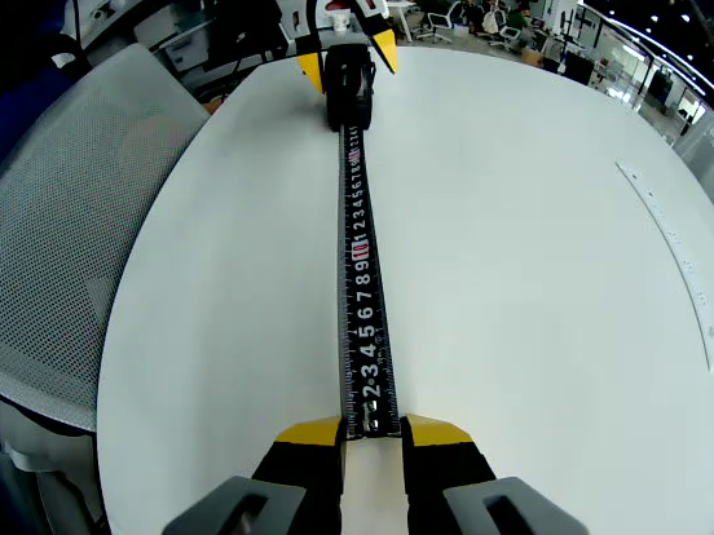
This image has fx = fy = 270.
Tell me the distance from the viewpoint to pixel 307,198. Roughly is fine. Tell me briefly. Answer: Pixel 307,198 sits about 20 cm away.
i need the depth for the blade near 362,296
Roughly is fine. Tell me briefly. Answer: It's about 14 cm away.
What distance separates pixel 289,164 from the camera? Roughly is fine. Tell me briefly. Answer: Roughly 23 cm from the viewpoint.
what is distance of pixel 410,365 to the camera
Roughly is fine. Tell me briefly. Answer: Close to 13 cm.
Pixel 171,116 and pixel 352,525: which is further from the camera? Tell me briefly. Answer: Pixel 171,116 lies farther out.
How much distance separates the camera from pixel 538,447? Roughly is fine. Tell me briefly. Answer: 10 cm from the camera.
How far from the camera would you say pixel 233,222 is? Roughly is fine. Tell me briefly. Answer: 20 cm from the camera.
